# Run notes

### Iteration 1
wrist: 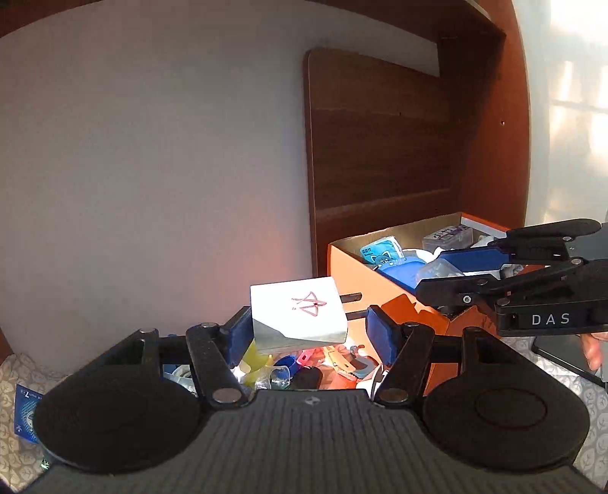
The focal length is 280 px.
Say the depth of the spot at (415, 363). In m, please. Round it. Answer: 0.08 m
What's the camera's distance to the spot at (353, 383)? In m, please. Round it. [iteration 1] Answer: 0.25 m

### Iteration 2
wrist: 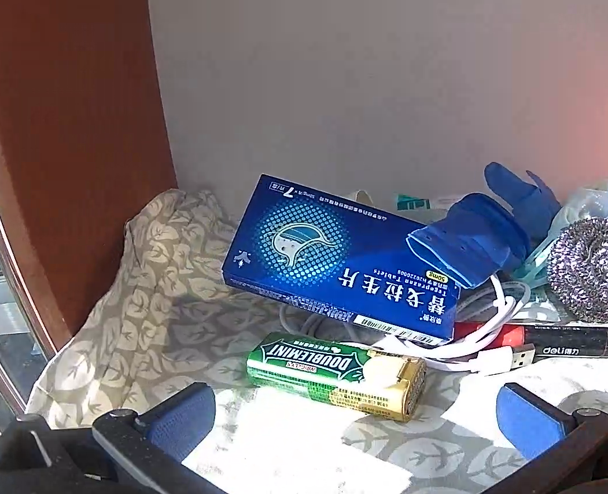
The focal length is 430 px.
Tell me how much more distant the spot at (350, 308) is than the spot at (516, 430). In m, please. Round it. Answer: 0.05 m
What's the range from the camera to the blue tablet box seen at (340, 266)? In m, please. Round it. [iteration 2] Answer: 0.16 m
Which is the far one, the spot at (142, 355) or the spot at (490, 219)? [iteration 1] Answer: the spot at (490, 219)
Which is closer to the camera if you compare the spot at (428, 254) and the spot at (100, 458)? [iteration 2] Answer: the spot at (100, 458)
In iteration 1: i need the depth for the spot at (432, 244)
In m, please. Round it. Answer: 0.35 m
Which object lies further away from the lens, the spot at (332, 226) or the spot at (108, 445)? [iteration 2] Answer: the spot at (332, 226)
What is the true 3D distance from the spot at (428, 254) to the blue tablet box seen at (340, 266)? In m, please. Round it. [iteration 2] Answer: 0.03 m
